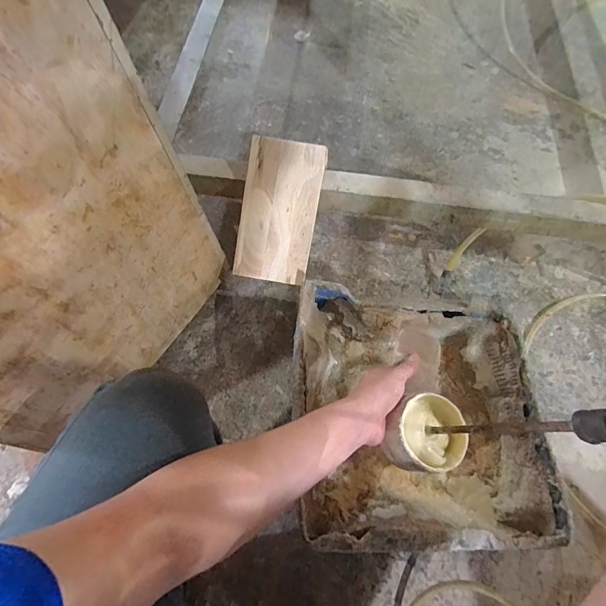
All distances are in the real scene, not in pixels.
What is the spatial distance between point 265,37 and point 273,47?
0.049m

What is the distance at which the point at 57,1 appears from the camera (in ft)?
0.925

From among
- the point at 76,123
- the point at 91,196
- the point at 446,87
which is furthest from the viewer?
the point at 446,87

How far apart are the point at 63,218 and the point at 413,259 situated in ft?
2.127

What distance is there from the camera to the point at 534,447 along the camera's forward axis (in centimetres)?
56.7

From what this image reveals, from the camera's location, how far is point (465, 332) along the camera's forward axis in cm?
70.7

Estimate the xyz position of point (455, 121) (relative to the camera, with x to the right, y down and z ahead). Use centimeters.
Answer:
(39.6, -47.1, 98.4)

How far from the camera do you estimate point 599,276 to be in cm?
80.6

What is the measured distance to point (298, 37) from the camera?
1.114 m

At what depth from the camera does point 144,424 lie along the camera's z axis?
326 mm

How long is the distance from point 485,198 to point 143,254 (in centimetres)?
57.2

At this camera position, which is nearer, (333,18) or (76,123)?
(76,123)

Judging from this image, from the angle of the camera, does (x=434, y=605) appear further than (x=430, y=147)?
No

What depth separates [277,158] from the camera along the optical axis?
0.643 meters

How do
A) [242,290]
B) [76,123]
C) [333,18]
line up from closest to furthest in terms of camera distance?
[76,123] → [242,290] → [333,18]

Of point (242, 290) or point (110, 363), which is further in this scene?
point (242, 290)

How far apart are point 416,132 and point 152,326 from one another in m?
0.802

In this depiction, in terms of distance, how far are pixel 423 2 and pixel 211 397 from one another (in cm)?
133.7

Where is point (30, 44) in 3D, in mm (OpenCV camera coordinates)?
(-203, -192, 283)

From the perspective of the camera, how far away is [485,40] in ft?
3.647

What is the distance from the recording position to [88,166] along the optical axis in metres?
0.372

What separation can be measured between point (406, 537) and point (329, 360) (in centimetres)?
27.5

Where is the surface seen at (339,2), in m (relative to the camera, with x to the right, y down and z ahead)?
(0.113, -0.938, 1.186)
